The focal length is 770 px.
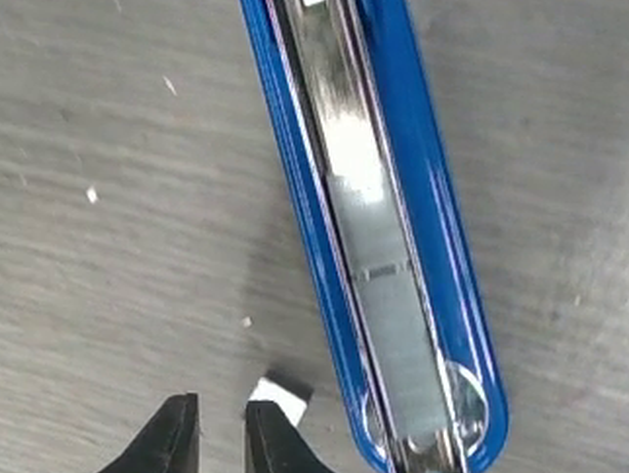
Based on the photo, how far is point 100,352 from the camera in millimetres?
196

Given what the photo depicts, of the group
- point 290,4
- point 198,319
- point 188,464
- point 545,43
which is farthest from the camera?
point 198,319

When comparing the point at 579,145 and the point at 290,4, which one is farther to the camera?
the point at 579,145

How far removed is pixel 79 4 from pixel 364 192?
84 mm

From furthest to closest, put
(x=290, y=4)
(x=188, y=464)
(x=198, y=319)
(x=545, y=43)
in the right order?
(x=198, y=319)
(x=545, y=43)
(x=290, y=4)
(x=188, y=464)

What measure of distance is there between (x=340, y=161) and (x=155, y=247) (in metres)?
0.060

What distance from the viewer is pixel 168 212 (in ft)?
0.613

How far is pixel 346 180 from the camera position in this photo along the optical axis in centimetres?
15.2

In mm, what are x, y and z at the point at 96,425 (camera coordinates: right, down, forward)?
(-59, 51, 199)

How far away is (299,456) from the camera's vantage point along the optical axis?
0.353 feet

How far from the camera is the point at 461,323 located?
0.158 m

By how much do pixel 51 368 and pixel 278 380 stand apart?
0.062 meters

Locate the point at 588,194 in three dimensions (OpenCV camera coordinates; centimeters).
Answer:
(5.9, -0.9, 17.4)

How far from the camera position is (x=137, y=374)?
195 mm

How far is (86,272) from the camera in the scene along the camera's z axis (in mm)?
192

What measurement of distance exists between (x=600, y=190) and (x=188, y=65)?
0.095 metres

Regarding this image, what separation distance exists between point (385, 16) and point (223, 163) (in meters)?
0.051

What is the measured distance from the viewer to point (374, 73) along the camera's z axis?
0.152 m

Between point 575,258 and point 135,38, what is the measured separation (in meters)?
0.112

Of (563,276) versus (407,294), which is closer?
(407,294)

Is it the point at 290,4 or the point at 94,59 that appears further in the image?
the point at 94,59

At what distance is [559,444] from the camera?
185 mm

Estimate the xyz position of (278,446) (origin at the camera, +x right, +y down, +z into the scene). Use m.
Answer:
(-0.005, 0.031, 0.111)
